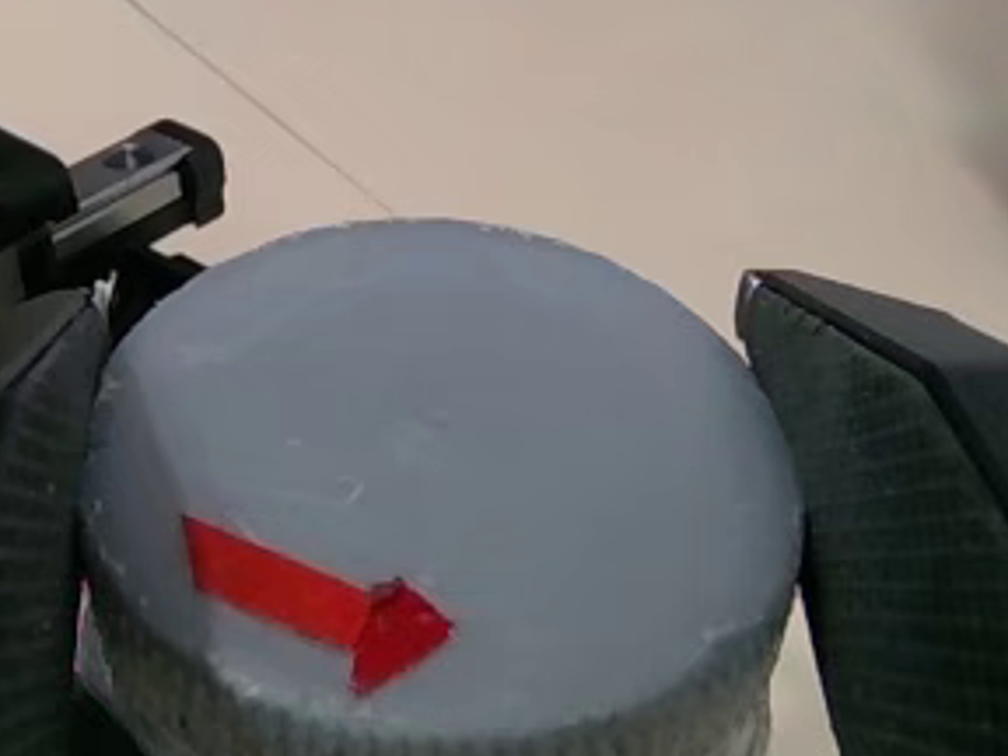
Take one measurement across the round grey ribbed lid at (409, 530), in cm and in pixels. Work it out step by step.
Real span ≈ 4.5 cm
Edge pixels: (89, 530), (799, 530)
Apparent span = 799 - 89 = 710 px
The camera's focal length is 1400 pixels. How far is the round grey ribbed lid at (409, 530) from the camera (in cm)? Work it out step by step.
Distance = focal length · real span / apparent span = 1400 · 4.5 / 710 = 8.9 cm
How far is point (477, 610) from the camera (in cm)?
8.1
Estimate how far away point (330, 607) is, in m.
0.082
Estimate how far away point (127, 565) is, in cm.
8.6
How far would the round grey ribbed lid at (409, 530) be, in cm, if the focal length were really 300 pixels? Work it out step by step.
Distance = focal length · real span / apparent span = 300 · 4.5 / 710 = 1.9 cm
